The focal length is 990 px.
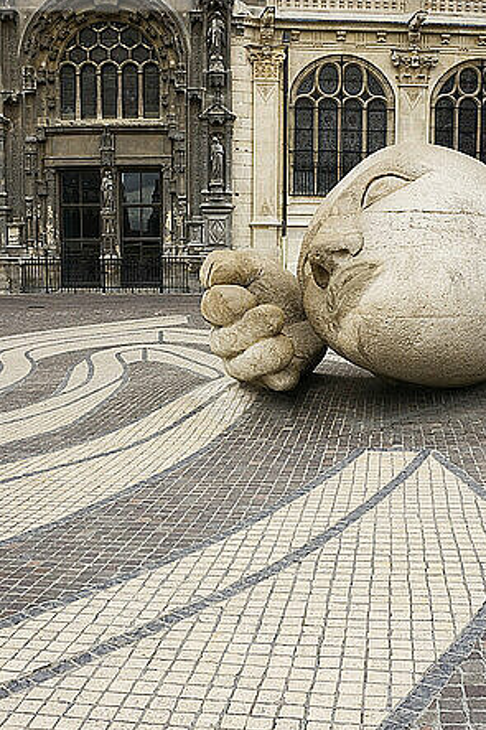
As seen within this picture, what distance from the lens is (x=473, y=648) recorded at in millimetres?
4269

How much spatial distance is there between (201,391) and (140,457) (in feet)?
8.48

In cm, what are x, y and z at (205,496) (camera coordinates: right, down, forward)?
(-26, 89, 669)

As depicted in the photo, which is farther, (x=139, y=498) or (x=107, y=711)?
(x=139, y=498)

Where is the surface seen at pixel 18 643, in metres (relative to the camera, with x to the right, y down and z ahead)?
(-0.99, 1.24, 4.40)

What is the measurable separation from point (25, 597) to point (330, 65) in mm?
25105

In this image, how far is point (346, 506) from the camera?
20.9 ft

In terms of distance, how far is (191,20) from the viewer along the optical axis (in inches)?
1075

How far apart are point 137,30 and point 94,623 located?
2597cm

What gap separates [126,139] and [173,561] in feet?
79.9

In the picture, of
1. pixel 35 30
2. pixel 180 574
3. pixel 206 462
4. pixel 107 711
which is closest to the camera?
pixel 107 711

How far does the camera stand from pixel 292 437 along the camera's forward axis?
8332 mm

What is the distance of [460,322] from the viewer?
833 centimetres

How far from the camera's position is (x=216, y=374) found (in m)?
11.6

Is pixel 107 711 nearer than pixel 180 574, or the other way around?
pixel 107 711

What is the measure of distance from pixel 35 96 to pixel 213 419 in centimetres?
2158

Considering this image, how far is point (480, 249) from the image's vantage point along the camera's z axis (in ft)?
27.6

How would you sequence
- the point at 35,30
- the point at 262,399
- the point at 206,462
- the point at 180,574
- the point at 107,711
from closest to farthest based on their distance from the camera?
1. the point at 107,711
2. the point at 180,574
3. the point at 206,462
4. the point at 262,399
5. the point at 35,30

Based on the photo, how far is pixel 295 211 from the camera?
28023 millimetres

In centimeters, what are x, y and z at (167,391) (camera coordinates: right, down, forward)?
(-82, 29, 1068)

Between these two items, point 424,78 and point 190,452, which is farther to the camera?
point 424,78

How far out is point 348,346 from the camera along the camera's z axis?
8.77 meters

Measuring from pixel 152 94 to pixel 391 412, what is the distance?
70.5ft
